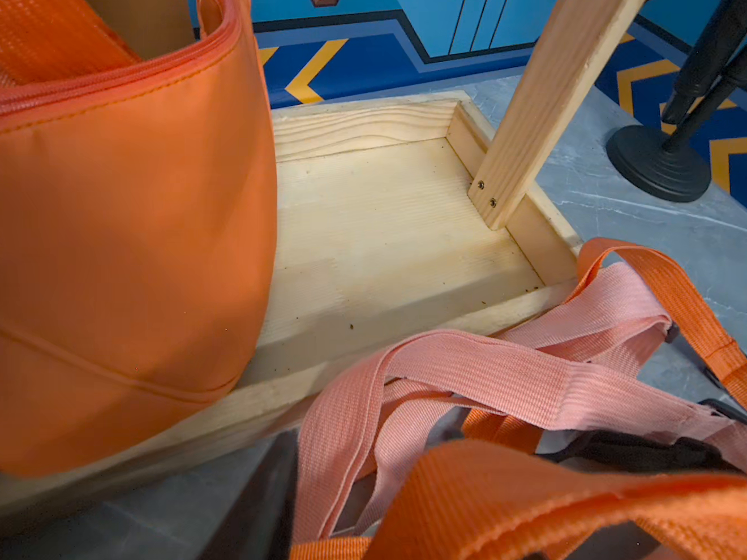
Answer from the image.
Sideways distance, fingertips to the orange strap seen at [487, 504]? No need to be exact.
2 cm to the right.
